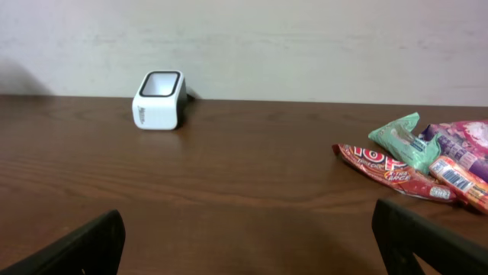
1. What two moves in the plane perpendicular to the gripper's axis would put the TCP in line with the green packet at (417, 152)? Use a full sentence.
Aligning the claw with the green packet at (417, 152) in the tool frame takes 0.259 meters right and 0.101 meters down.
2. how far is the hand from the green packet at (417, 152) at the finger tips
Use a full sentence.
The gap between the jaw tips and the green packet at (417, 152) is about 0.374 meters.
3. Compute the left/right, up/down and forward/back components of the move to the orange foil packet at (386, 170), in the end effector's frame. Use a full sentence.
Measured from the fingertips in the end effector's frame, the orange foil packet at (386, 170) lies 0.208 meters right, 0.121 meters down and 0.232 meters forward.
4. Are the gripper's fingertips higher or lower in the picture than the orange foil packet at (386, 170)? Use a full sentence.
The gripper's fingertips are lower in the picture.
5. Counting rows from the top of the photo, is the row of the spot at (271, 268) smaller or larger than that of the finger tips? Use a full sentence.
The row number is larger for the spot at (271, 268).
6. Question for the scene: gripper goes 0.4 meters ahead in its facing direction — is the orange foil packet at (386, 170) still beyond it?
no
